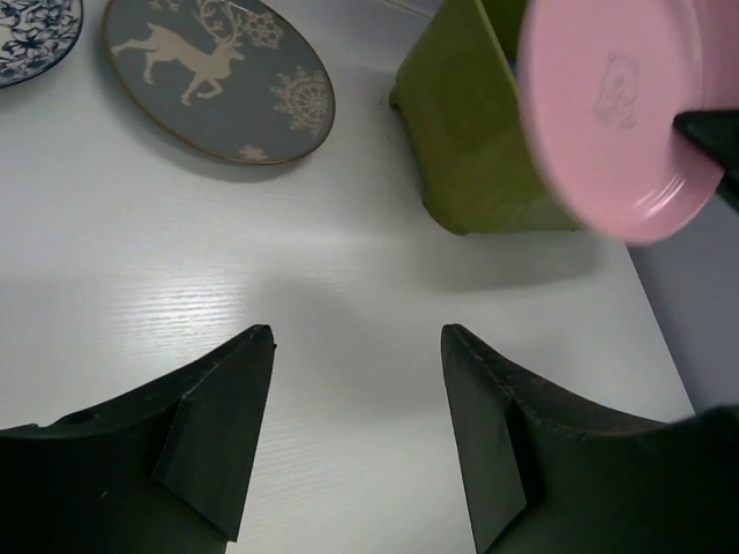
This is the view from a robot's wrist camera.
- d(the surface at <387, 537>, the surface at <679, 284>): 61.8 centimeters
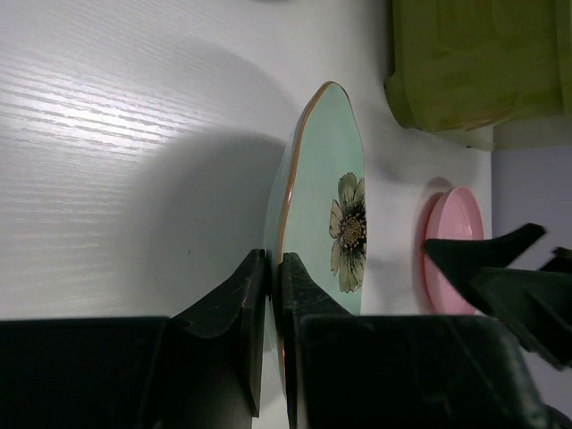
- d(the surface at <326, 96>, the surface at <533, 216>): 63.6 centimeters
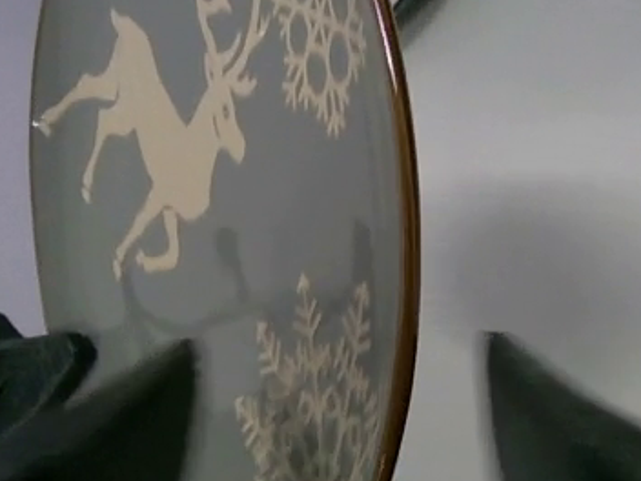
- d(the surface at <223, 132>, the surface at <73, 230>): 11.2 centimeters
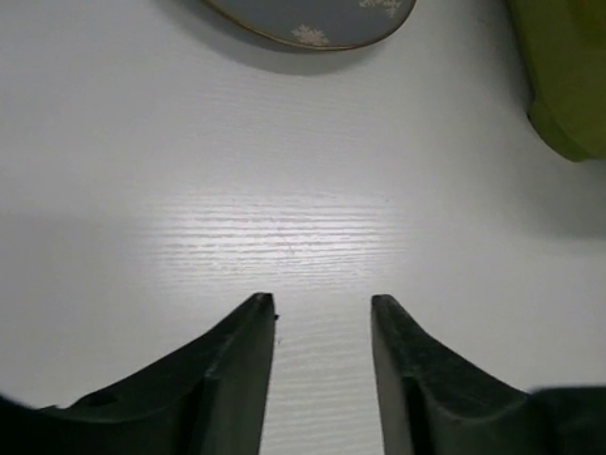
- d(the surface at <217, 128>, the surface at <170, 128>): 2.8 centimeters
